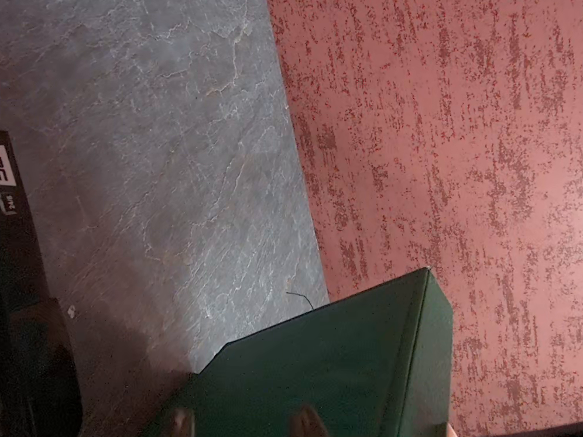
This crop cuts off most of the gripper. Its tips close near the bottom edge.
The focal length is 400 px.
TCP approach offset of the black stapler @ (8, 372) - 6.0 centimetres
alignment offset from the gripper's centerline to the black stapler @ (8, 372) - Left: 10.1 centimetres, down: 5.1 centimetres
